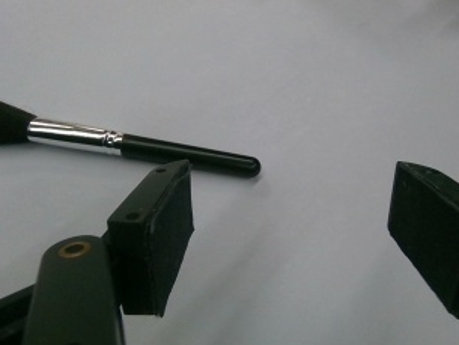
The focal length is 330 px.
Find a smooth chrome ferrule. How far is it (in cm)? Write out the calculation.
Pixel: (74, 136)
Opposite edges: (27, 128), (121, 143)
Span in pixels = √((121 − 27)² + (143 − 128)²) = 95 px
True span ≈ 4.8 cm
Depth = focal length × true span ÷ span in pixels = 330 × 4.8 ÷ 95 = 16.7 cm
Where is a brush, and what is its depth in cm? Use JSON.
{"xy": [5, 124], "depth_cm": 16.7}
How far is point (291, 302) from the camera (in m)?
0.159
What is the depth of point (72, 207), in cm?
16.2
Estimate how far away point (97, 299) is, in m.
0.057
